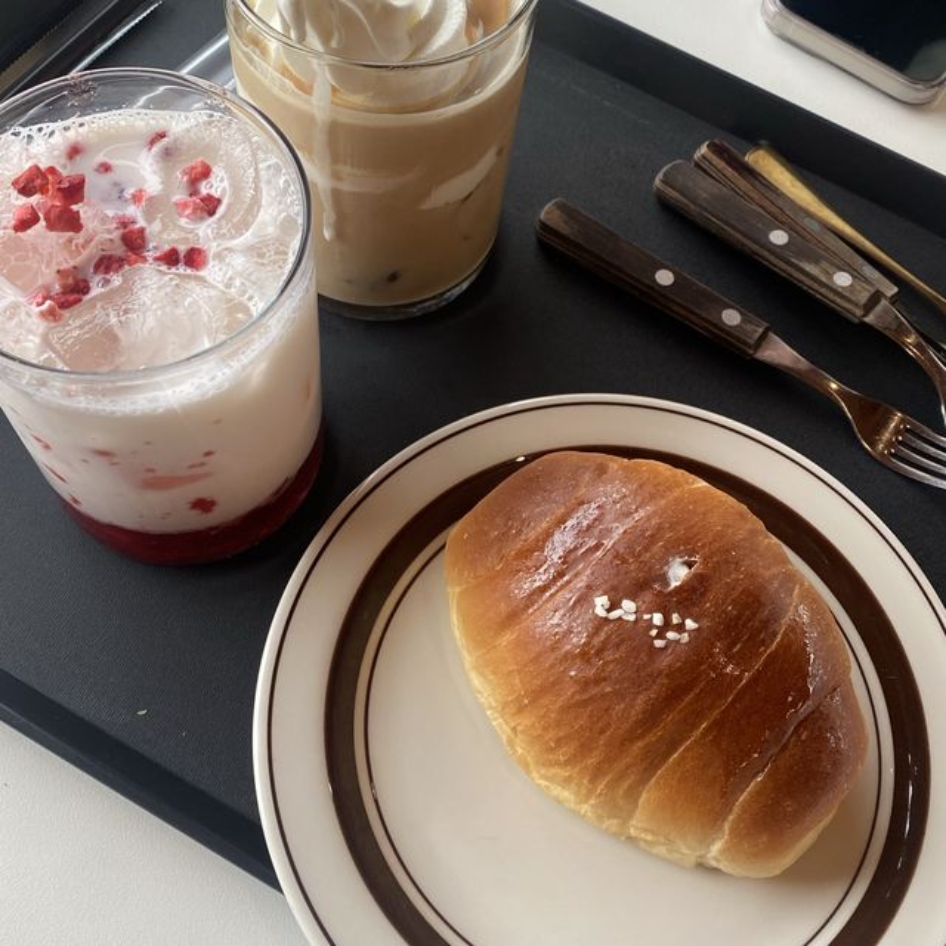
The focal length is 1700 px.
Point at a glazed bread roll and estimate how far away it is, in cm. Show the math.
Pixel: (657, 659)
Edge pixels: (494, 491), (819, 831)
Apparent span = sqrt((819 - 494)**2 + (831 - 491)**2) = 470 px
Real span ~ 11.5 cm
Distance from the camera = focal length * real span / apparent span = 1700 * 11.5 / 470 = 41.6 cm
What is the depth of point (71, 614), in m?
0.454
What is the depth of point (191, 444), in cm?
40.9
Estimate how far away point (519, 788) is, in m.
0.429
